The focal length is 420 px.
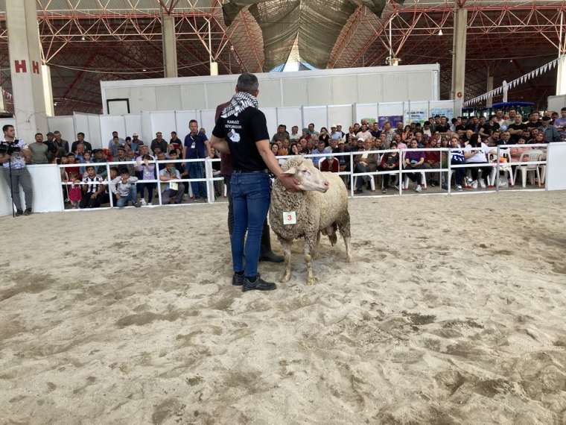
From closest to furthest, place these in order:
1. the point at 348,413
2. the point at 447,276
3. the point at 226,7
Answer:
the point at 348,413 < the point at 447,276 < the point at 226,7

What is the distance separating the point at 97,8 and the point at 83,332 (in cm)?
2217

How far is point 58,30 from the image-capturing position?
22000 mm

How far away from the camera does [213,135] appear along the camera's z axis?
12.5 ft

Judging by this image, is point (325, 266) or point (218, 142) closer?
point (218, 142)

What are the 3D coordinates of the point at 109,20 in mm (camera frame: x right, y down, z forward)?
(-9015, -9984, 22125)

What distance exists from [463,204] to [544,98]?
116 feet

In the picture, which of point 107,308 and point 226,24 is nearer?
point 107,308

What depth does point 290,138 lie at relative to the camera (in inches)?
467

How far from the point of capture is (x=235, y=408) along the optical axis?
2.20 metres

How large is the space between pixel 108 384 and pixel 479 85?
4837cm

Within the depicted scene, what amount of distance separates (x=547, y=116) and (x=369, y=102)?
613 cm

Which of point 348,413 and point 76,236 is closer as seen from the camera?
point 348,413

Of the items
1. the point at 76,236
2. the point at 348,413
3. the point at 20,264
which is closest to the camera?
the point at 348,413

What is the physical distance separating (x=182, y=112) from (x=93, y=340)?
11474mm

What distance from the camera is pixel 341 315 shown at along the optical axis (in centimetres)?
329

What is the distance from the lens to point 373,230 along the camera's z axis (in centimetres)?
620

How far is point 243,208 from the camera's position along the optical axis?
380 centimetres

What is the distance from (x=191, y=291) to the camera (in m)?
3.92

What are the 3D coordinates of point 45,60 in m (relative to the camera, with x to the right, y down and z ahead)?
(-13.03, -8.34, 23.27)

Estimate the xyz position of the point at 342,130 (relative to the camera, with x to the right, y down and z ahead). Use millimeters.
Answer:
(1958, -2688, 13883)

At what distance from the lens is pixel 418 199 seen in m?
8.95

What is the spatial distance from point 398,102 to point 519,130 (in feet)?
13.7
